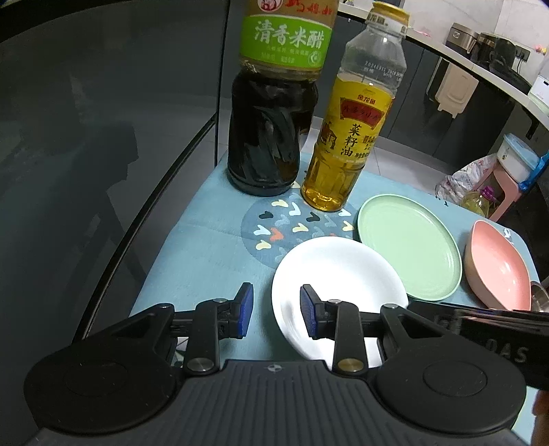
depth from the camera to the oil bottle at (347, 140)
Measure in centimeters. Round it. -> 21 cm
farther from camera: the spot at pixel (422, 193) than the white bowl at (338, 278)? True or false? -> true
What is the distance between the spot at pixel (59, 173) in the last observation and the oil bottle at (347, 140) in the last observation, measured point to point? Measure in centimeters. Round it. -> 27 cm
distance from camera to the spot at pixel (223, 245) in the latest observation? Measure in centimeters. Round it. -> 23 cm
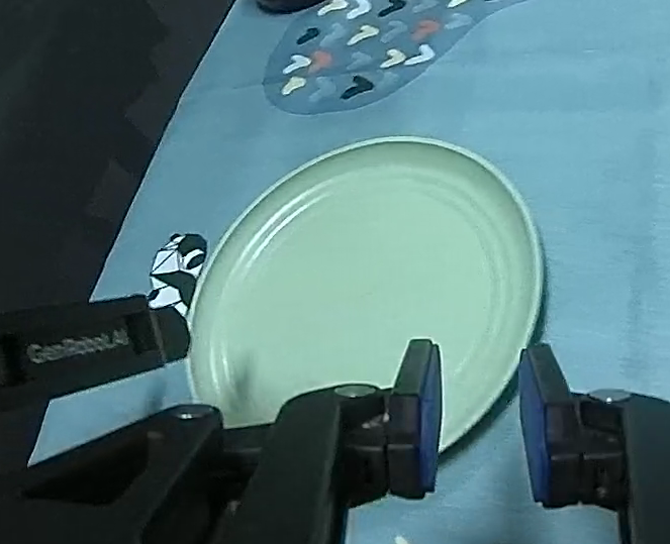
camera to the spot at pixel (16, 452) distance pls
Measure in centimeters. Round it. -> 45 cm
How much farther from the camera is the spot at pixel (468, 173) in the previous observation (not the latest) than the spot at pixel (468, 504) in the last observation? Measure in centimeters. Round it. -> 81 cm
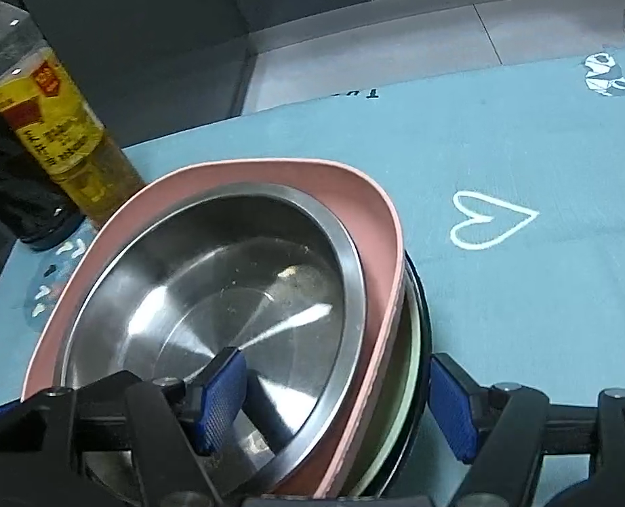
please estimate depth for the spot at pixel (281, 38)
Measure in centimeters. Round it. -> 147 cm
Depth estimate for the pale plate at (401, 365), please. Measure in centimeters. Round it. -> 13 cm
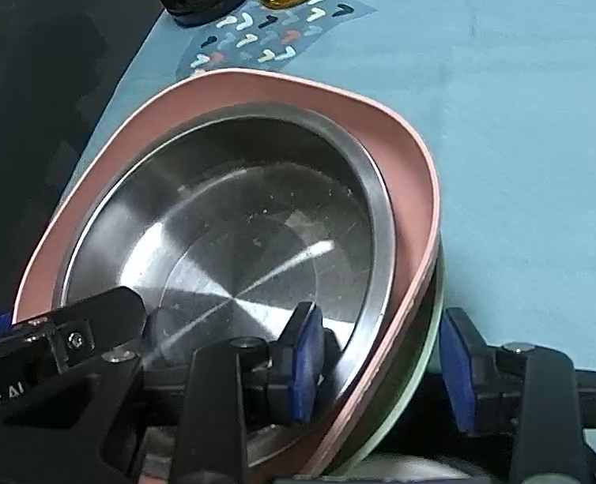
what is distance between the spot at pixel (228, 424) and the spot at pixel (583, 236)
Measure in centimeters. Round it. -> 22 cm
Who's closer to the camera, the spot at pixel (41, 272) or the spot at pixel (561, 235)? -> the spot at pixel (41, 272)
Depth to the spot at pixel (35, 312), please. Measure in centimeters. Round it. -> 19 cm
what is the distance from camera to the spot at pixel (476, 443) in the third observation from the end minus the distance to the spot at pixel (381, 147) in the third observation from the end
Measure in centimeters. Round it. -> -7 cm
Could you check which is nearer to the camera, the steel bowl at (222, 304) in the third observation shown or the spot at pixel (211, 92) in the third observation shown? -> the steel bowl at (222, 304) in the third observation shown
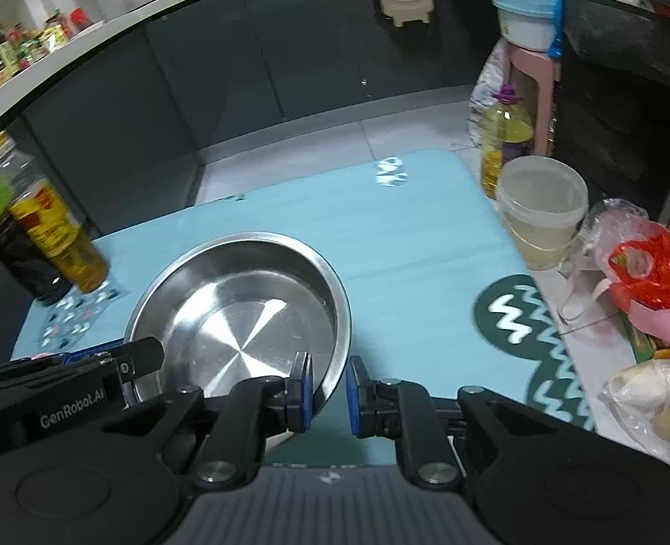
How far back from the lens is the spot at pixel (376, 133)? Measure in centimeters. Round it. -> 145 cm
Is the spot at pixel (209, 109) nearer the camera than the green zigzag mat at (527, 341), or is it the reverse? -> the green zigzag mat at (527, 341)
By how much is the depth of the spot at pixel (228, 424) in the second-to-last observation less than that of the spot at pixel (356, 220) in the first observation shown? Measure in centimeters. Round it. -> 20 cm
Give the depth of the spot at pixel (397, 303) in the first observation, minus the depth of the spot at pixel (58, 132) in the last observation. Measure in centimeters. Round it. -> -46 cm
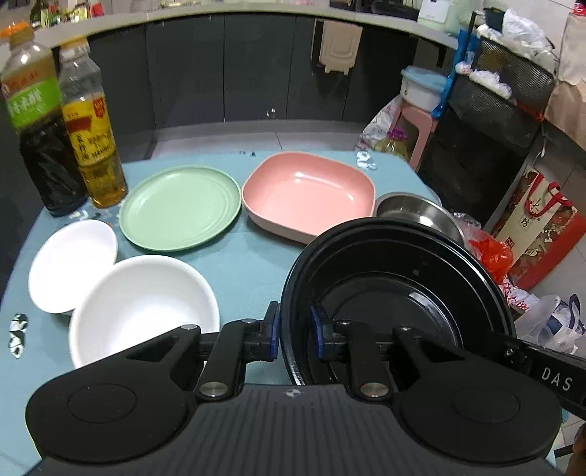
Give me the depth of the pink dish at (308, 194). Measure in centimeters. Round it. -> 33 cm
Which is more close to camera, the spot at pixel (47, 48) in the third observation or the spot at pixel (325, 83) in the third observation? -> the spot at pixel (47, 48) in the third observation
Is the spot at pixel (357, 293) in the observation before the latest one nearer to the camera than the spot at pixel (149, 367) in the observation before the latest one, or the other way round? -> the spot at pixel (149, 367) in the observation before the latest one
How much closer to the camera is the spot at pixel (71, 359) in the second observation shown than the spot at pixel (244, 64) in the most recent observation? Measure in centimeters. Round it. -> 99 cm
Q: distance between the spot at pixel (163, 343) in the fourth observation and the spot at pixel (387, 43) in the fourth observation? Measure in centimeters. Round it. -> 26 cm
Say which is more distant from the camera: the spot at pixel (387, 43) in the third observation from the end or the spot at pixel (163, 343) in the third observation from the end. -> the spot at pixel (387, 43) in the third observation from the end
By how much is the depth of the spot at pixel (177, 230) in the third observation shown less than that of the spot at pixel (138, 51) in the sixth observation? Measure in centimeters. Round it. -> 67 cm
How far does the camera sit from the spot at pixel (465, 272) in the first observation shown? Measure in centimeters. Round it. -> 25 cm
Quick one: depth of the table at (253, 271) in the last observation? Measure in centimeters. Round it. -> 26 cm
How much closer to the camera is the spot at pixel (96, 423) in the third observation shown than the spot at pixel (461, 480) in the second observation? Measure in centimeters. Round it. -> 15 cm
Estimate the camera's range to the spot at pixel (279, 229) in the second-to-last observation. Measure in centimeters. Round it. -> 38 cm
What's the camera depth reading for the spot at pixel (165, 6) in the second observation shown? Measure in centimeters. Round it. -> 57 cm
